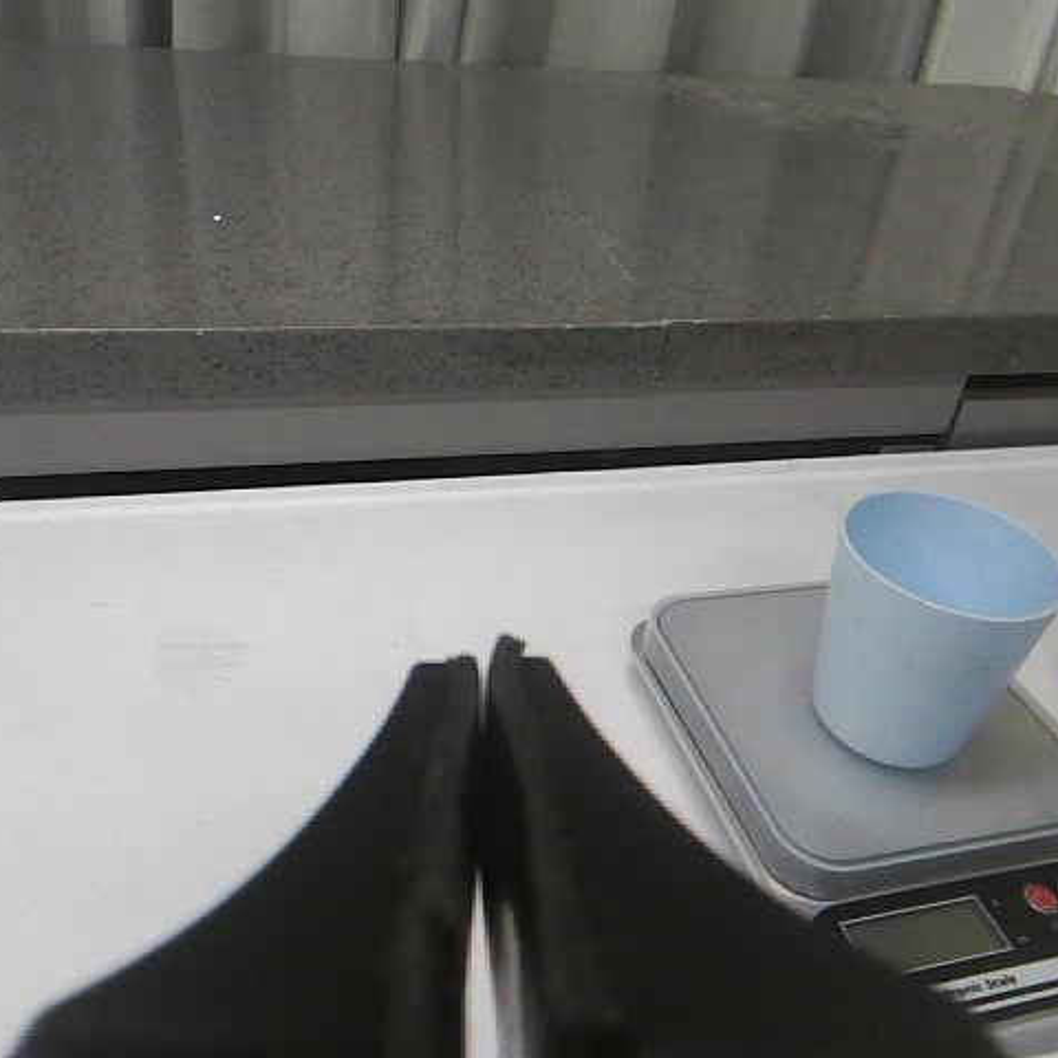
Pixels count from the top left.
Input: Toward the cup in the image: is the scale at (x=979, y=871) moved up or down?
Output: Up
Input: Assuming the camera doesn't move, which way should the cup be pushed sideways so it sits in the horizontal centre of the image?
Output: Left
